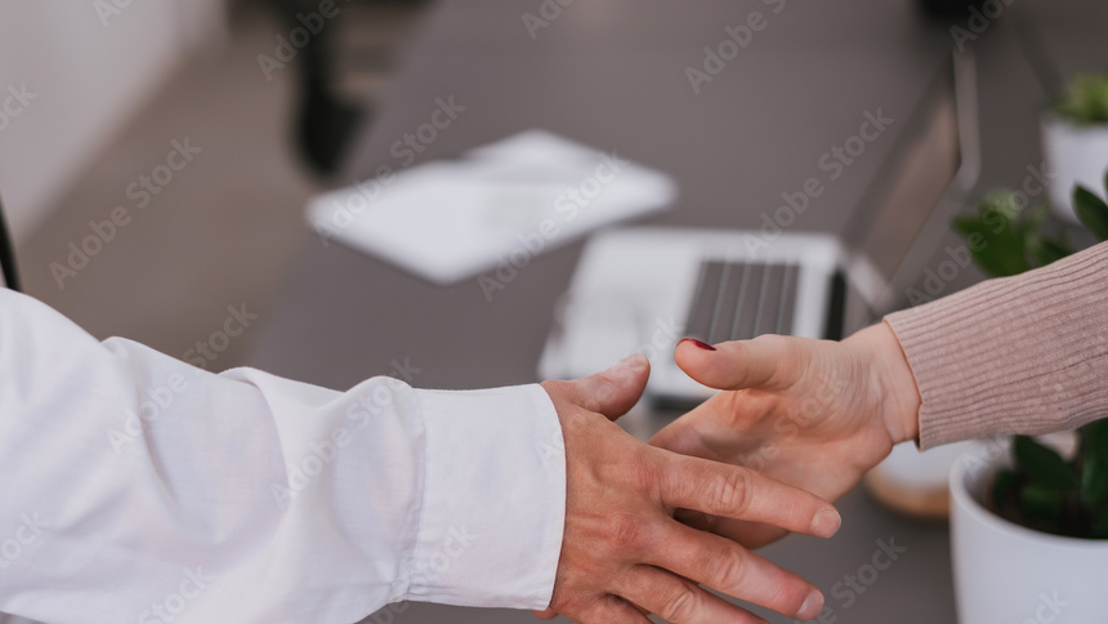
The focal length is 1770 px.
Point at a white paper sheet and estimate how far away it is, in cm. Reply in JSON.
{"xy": [490, 206], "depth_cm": 148.2}
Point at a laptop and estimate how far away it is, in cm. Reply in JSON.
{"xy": [768, 266], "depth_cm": 129.2}
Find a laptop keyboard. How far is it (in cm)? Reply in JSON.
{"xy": [742, 301], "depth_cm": 124.7}
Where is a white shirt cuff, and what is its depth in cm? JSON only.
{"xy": [490, 499], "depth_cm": 89.6}
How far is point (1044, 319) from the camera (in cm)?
93.9
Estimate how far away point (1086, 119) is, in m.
1.36
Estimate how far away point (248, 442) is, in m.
0.88
